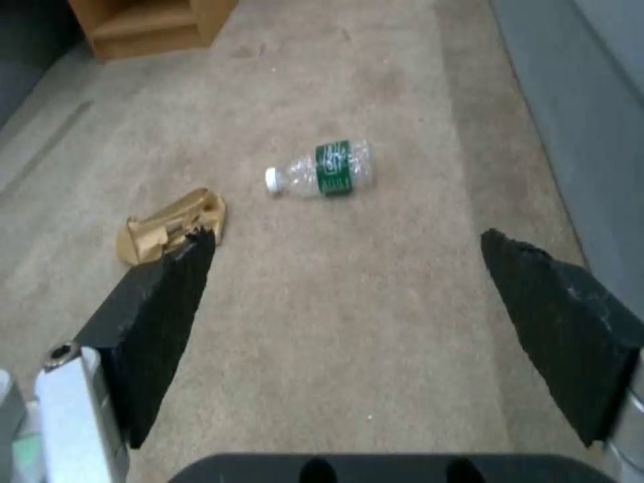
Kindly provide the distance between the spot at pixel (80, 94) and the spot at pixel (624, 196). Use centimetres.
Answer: around 125.8 cm
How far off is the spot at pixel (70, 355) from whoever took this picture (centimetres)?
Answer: around 6.6 cm
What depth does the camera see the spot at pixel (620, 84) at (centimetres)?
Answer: around 31.2 cm
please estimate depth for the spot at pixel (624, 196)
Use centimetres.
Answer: around 31.8 cm
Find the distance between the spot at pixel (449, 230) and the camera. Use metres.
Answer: around 0.485 m
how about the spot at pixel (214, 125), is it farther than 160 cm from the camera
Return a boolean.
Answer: false
